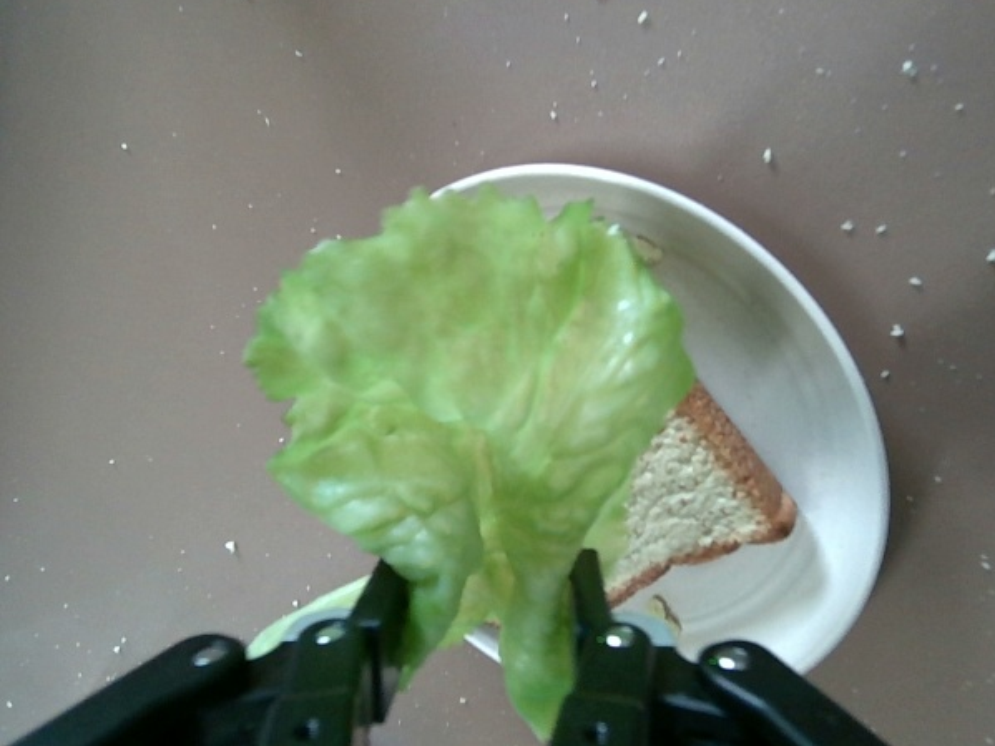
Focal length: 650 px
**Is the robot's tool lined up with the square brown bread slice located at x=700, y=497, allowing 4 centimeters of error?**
no

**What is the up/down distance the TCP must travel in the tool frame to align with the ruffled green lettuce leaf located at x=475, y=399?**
5.3 centimeters up

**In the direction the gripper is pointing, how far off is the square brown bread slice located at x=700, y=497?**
3.9 centimeters

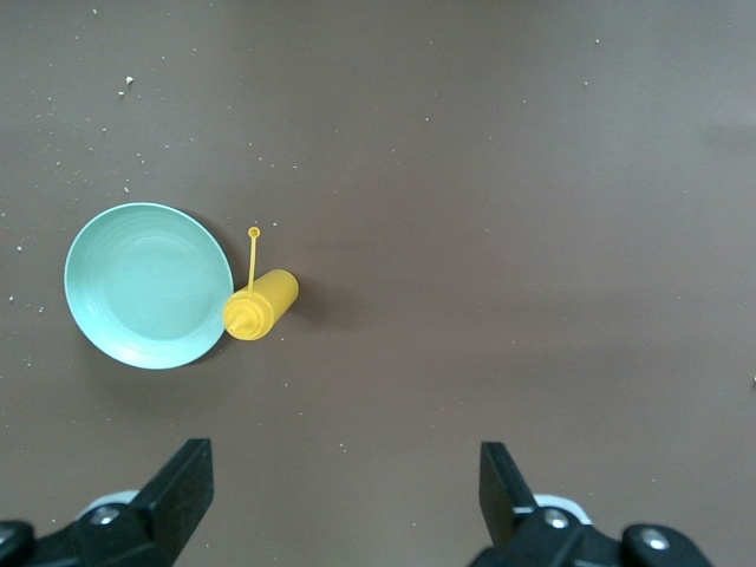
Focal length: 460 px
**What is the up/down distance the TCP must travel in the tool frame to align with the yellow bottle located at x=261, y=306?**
1.2 centimeters up

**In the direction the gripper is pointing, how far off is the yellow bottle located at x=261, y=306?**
25.4 centimeters

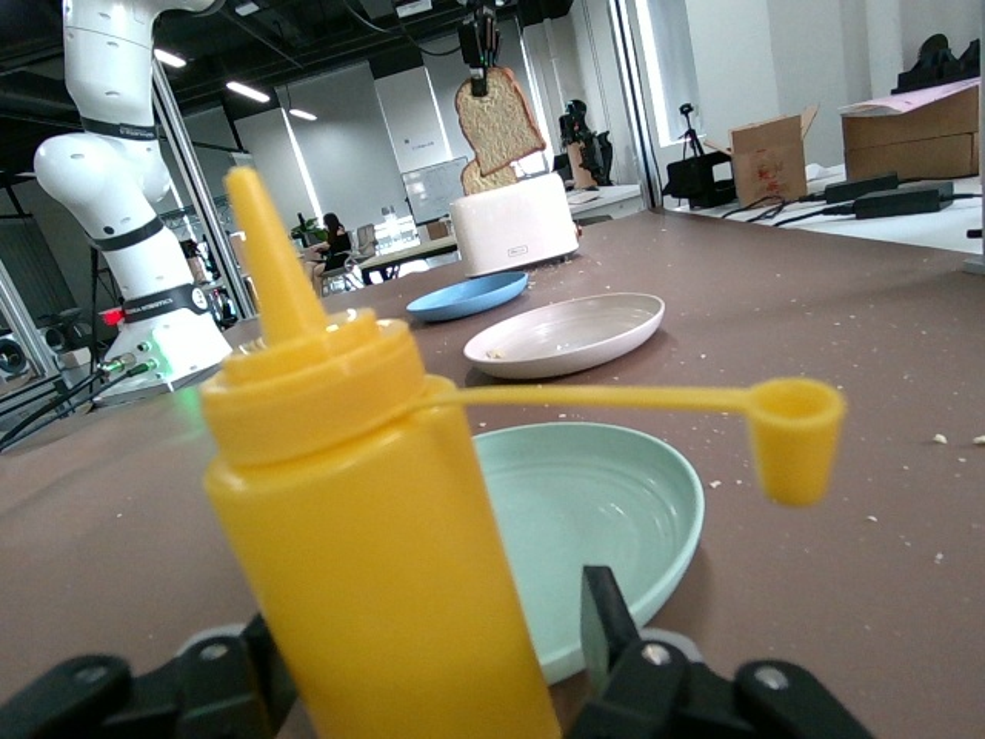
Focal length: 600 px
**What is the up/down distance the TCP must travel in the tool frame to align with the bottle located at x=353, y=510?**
4.7 centimeters up

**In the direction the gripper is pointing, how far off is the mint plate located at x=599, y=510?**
13.2 centimeters

